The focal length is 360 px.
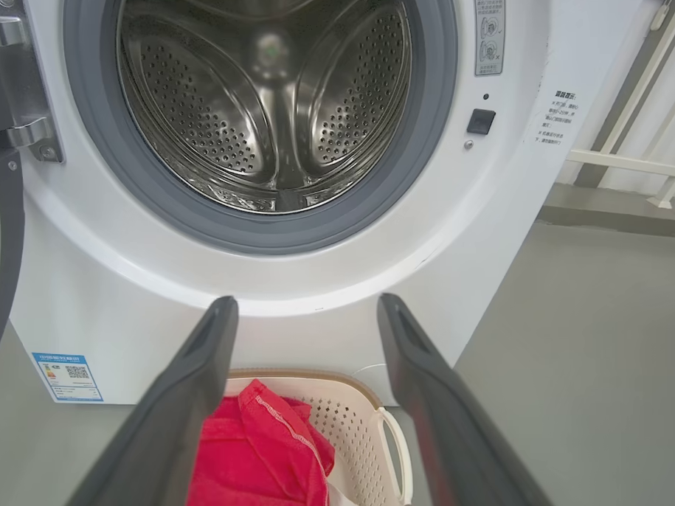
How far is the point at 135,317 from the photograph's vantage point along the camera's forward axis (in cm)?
41.7

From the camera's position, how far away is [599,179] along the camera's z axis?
1.52m

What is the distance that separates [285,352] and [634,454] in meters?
0.62

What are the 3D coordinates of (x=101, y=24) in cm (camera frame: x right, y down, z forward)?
(-19.2, -18.7, 26.7)

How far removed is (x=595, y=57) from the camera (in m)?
0.32

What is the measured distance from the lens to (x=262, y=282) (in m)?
0.44

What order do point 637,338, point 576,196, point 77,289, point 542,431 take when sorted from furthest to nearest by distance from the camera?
1. point 576,196
2. point 637,338
3. point 542,431
4. point 77,289

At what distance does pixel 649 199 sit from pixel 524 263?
0.89 meters

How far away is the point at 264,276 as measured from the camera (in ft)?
1.42

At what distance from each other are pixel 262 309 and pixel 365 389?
0.17 metres

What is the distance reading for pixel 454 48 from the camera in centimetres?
31.3

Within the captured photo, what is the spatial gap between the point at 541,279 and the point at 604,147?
78.9cm

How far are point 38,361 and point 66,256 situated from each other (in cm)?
20.5

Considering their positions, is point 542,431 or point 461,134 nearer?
point 461,134

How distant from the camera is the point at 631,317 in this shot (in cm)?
94.7

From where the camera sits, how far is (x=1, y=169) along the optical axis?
0.844 feet

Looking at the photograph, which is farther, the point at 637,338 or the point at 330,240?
the point at 637,338

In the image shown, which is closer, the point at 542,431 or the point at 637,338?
the point at 542,431

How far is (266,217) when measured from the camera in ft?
1.39

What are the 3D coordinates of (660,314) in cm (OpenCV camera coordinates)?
(83.9, 16.0, 97.6)

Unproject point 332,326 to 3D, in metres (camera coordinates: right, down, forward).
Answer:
(-0.006, 0.094, 0.465)

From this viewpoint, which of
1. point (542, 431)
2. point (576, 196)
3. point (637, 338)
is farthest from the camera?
point (576, 196)

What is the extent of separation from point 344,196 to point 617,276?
1.06m
